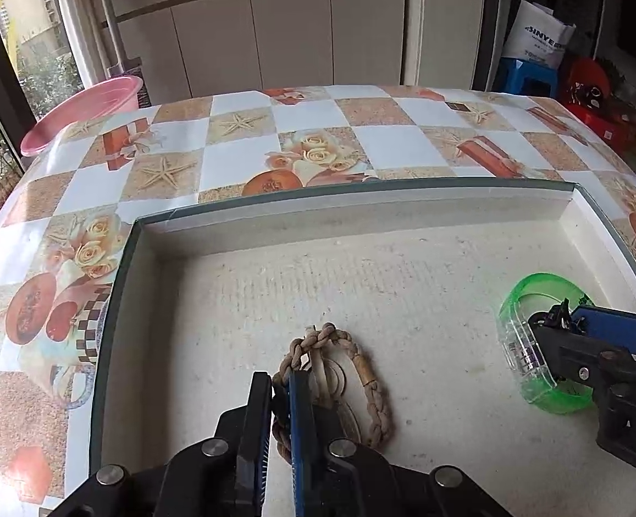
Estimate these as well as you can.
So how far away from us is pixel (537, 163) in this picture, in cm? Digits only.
26.6

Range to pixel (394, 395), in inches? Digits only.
5.2

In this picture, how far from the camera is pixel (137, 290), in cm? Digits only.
14.5

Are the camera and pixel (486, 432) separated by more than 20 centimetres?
no

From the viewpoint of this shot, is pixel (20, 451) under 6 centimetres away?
no

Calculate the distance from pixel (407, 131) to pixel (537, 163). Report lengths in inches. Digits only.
5.2

